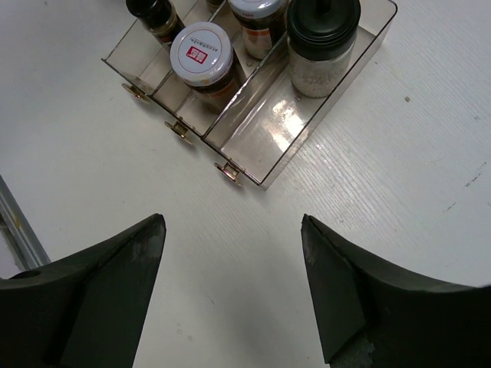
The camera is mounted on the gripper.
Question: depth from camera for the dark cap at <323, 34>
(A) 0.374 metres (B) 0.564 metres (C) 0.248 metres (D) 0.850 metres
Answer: (C)

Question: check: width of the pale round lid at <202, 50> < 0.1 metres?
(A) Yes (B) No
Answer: (A)

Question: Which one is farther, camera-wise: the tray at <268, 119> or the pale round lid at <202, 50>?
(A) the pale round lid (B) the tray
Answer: (B)

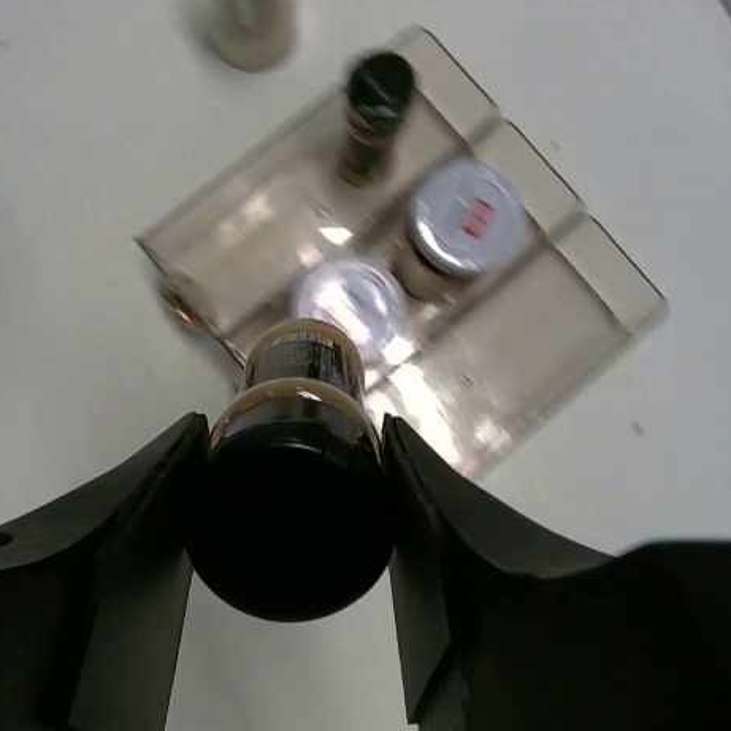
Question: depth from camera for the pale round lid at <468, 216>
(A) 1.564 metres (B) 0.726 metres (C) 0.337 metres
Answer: (C)

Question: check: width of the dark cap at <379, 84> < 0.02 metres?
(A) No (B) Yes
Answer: (A)

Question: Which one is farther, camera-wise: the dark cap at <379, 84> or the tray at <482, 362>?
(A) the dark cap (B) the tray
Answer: (B)

